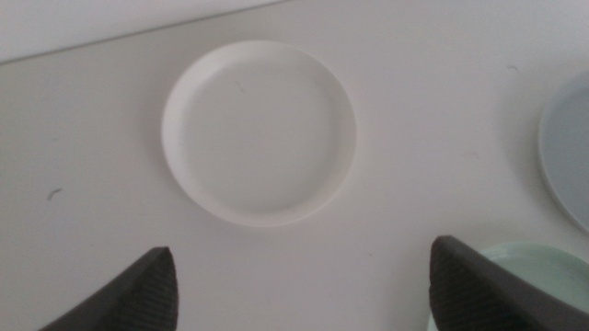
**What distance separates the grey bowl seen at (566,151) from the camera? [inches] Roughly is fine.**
16 in

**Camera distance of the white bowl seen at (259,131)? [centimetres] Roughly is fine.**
42 cm

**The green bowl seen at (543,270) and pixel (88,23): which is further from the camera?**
Pixel (88,23)

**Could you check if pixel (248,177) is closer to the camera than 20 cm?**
No

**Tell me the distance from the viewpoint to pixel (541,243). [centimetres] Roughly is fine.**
37 cm

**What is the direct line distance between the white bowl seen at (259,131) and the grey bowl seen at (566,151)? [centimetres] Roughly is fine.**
31 cm

